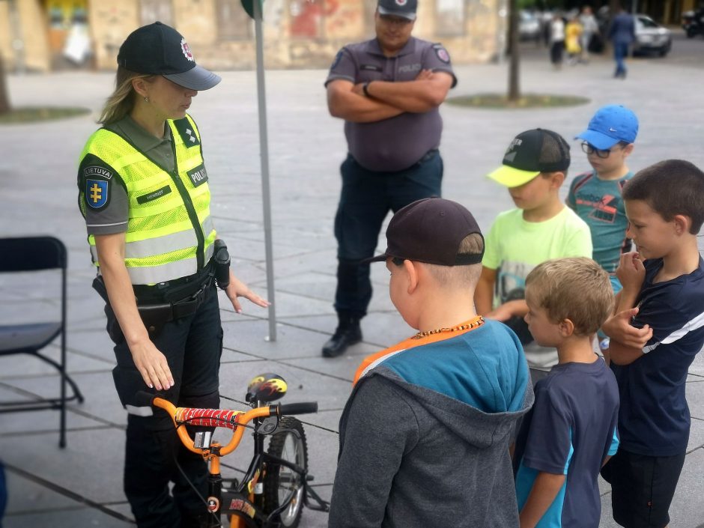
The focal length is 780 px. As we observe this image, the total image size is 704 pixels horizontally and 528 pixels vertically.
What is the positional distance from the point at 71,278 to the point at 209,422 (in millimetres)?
4215

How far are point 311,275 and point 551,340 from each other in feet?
12.4

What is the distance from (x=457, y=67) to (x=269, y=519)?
81.6ft

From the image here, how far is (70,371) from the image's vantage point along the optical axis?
4203 mm

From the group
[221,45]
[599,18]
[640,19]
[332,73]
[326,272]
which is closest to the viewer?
[332,73]

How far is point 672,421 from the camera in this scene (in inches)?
89.8

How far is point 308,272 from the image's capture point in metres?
5.82

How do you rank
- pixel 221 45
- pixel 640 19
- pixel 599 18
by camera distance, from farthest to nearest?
pixel 599 18 > pixel 640 19 > pixel 221 45

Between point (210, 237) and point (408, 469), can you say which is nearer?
point (408, 469)

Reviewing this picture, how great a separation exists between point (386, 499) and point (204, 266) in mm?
1229

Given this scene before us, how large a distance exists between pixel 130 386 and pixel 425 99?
2145 mm

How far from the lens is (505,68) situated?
25.1 meters

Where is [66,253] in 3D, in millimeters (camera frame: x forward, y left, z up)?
(3836, 1410, 52)

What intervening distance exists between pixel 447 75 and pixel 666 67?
1926 cm

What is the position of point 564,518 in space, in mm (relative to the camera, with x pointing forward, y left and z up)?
(2012, -549, -659)

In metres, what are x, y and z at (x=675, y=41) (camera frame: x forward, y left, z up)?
(26.61, -11.06, 7.61)

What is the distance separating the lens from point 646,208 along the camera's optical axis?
2201mm

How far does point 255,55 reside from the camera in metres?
4.14

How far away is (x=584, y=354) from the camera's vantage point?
80.0 inches

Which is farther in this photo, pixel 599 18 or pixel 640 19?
pixel 599 18

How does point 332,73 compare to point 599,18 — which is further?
point 599,18

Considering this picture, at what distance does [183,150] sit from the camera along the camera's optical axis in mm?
2451

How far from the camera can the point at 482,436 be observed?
1.53m
